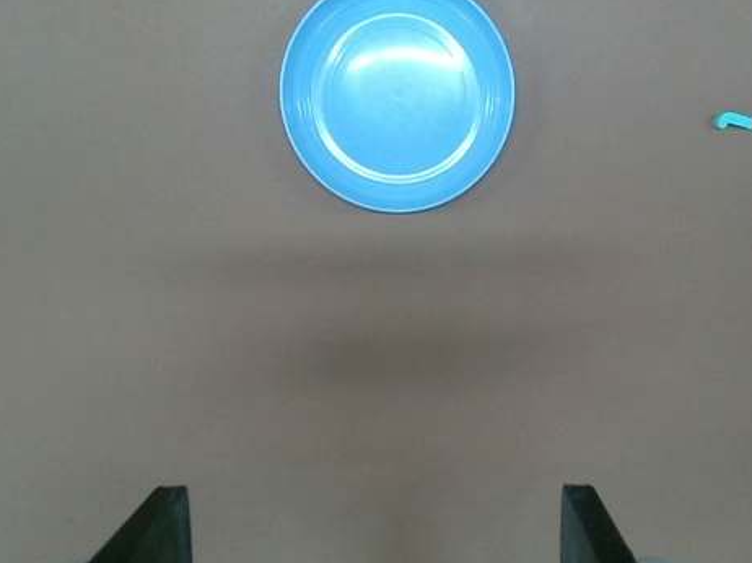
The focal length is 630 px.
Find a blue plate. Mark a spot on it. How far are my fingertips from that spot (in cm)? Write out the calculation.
Where the fingertips would meet: pixel (377, 499), depth ≈ 16.4 cm
Blue plate: pixel (399, 91), depth ≈ 54.7 cm
Ahead = object depth − fingertip depth = 54.7 − 16.4 = 38.3 cm
Right of the fingertips ≈ -0.5 cm
Down from the fingertips ≈ -20.9 cm
Straight-line distance = √(ahead² + right² + down²) = √(38.3² + (-0.5)² + (-20.9)²) = 43.6 cm
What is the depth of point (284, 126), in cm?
55.6
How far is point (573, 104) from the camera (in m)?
0.557
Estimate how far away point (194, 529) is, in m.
0.630
